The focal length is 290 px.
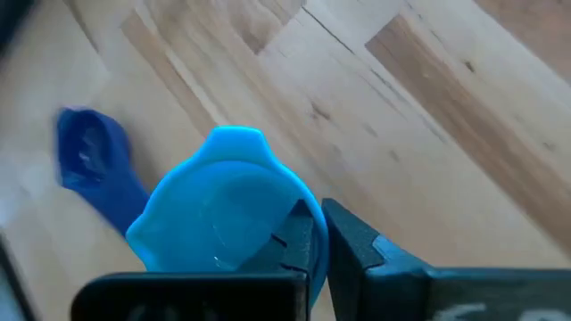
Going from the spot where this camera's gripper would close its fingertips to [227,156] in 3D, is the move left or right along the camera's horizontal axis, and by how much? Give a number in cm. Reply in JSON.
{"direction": "left", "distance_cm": 3.0}

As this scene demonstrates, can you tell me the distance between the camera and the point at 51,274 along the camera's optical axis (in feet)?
0.756

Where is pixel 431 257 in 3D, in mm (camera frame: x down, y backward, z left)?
(44, -131, -64)

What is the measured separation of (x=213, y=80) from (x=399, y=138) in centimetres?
11.1

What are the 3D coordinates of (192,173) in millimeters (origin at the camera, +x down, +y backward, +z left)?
(4, -96, 33)

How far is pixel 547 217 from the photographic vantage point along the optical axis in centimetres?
11.6

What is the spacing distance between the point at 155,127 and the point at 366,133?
0.135 metres

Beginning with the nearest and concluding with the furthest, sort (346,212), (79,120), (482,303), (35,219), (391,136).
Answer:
(482,303) < (346,212) < (391,136) < (79,120) < (35,219)

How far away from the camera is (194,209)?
0.345 feet

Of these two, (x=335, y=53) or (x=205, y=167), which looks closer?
(x=205, y=167)

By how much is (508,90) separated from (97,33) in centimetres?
25.8

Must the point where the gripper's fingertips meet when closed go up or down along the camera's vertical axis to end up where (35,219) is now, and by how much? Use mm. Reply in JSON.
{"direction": "down", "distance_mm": 31}

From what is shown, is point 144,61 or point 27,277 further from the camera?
point 27,277

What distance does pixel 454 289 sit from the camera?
34mm

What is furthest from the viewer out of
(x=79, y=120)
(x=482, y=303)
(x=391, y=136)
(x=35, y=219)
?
(x=35, y=219)

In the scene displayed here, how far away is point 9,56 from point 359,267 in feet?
1.117

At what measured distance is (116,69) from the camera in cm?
20.3

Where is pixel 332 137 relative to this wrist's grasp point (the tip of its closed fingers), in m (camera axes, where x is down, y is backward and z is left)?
(-0.030, -0.038, -0.011)

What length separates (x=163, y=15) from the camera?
0.187 meters

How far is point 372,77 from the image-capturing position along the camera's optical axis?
140 mm

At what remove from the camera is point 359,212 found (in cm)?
14.3

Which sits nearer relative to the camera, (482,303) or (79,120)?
(482,303)

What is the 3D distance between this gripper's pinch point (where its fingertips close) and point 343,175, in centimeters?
4.1

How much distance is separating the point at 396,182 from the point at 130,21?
202 millimetres

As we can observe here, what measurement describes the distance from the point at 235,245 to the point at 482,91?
0.400 ft

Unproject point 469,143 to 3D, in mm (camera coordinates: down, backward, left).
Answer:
(-8, -126, -78)

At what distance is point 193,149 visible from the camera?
0.586 ft
